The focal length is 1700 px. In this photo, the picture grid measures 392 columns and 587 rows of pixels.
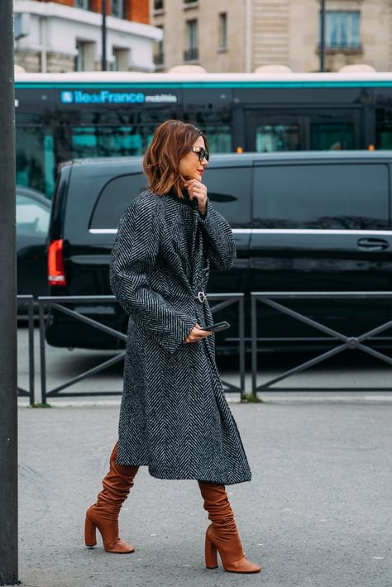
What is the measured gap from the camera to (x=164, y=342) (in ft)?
21.2

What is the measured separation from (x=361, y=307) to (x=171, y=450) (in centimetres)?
768

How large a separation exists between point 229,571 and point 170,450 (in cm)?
56

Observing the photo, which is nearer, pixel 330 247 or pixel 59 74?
pixel 330 247

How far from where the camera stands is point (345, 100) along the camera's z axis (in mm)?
24267

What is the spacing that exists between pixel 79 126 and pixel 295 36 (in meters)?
53.8

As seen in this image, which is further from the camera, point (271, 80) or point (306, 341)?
point (271, 80)

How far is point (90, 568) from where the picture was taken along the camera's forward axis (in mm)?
6833

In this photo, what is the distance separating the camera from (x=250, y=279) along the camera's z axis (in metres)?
14.3

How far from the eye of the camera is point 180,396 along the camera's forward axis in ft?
21.6

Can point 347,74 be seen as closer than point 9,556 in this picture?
No

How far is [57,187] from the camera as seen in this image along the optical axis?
48.6ft

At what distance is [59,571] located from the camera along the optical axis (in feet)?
22.1

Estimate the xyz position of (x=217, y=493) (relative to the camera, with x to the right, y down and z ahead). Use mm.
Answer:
(82, 779, 6614)

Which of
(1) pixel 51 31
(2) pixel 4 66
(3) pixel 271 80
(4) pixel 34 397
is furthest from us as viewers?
(1) pixel 51 31

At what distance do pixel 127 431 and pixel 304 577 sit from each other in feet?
2.97

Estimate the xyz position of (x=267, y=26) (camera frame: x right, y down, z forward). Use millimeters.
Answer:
(3261, -12197, 77665)

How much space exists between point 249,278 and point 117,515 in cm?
735

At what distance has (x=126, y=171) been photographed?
14.6 m

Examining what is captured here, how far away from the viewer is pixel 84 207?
14.5 m

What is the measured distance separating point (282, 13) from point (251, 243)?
64355 millimetres

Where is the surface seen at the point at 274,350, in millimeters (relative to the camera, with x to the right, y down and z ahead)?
(670, 480, 14444)

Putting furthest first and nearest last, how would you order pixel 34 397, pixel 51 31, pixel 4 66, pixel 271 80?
1. pixel 51 31
2. pixel 271 80
3. pixel 34 397
4. pixel 4 66
